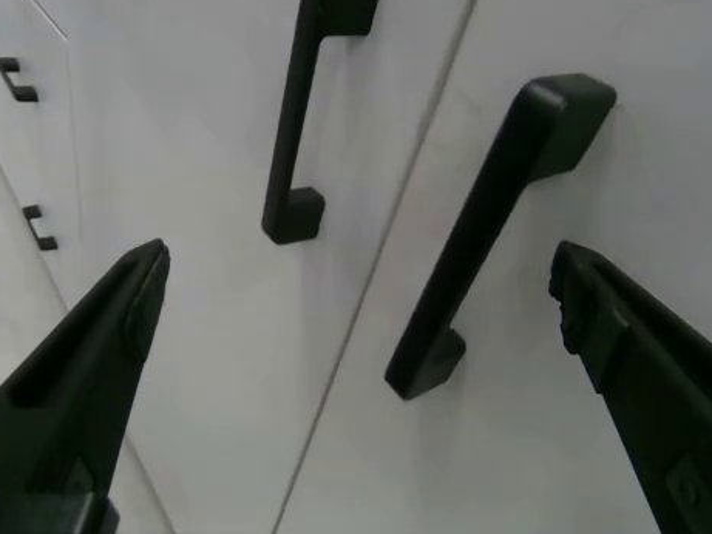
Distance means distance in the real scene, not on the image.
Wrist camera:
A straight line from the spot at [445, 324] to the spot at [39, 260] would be 98.6 cm long.
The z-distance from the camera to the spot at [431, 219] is 14.4 cm.
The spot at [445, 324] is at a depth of 12.7 cm.
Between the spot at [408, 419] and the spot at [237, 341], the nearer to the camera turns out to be the spot at [408, 419].
